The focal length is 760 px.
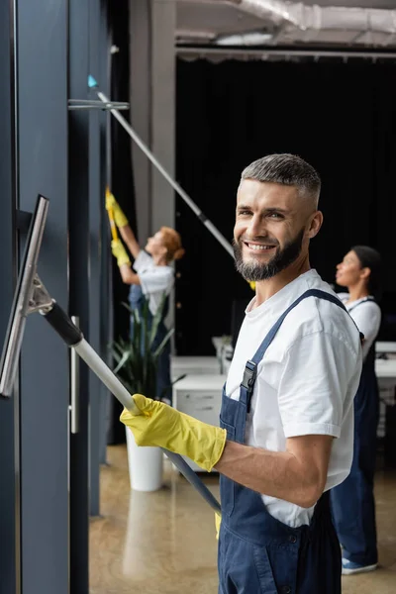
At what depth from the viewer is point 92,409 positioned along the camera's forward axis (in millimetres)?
4293

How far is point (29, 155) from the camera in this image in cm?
221

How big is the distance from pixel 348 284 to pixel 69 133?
1474 millimetres

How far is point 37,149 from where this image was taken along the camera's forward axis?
2.22m

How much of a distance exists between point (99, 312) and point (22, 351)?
1.98 metres

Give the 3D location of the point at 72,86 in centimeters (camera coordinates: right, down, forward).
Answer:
(-45, -76, 274)

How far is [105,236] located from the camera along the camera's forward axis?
4969 mm

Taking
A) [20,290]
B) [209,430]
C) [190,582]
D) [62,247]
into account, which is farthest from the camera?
[190,582]

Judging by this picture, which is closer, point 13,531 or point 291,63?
point 13,531

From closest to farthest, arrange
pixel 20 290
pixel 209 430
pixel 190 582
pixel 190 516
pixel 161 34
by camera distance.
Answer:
pixel 20 290 → pixel 209 430 → pixel 190 582 → pixel 190 516 → pixel 161 34

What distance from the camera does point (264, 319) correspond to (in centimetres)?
154

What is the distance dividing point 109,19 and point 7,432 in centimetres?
412

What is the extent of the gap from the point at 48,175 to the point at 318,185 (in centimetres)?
99

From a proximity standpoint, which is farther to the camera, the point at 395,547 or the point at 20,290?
the point at 395,547

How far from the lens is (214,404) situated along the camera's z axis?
476 cm

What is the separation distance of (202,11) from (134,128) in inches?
61.4

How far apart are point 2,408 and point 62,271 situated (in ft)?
2.68

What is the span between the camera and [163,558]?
3.38 meters

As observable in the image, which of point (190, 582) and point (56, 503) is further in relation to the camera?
point (190, 582)

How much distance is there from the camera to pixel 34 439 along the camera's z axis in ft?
7.41

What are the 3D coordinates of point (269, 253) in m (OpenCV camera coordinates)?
(0.14, -0.08, 1.49)

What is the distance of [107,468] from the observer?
4871 millimetres

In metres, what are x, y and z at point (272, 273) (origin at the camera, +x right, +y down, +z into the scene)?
(0.15, -0.05, 1.51)
